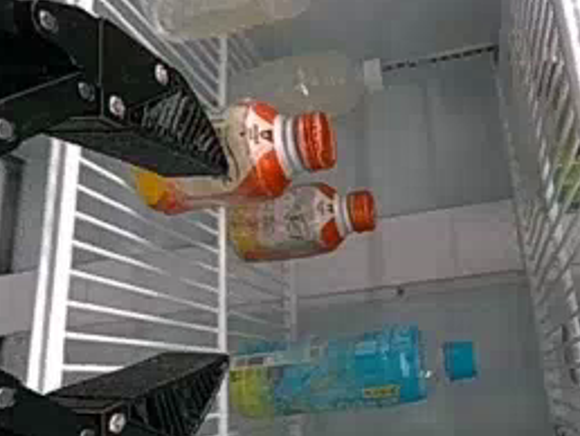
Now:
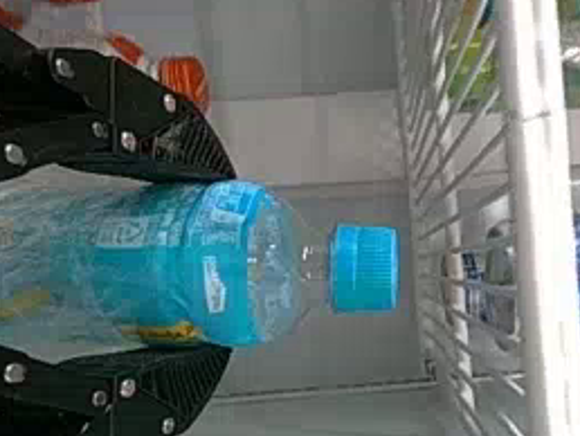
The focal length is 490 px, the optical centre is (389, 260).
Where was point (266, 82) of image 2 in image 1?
[408, 202]
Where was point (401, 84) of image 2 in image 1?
[516, 196]
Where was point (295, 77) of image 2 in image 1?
[430, 197]
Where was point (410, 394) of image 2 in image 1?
out of view
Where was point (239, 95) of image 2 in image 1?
[387, 214]
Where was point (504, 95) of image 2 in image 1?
out of view
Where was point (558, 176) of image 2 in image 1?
out of view
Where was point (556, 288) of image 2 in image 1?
out of view
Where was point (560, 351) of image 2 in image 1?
out of view
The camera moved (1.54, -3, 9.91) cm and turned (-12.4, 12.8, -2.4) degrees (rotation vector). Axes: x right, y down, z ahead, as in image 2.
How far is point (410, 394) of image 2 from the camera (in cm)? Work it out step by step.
Match in image 1: out of view, so can't triangulate
Estimated depth ≈ 40.5 cm
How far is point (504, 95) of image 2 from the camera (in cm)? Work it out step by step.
Match in image 1: out of view, so can't triangulate
Estimated depth ≈ 12.7 cm
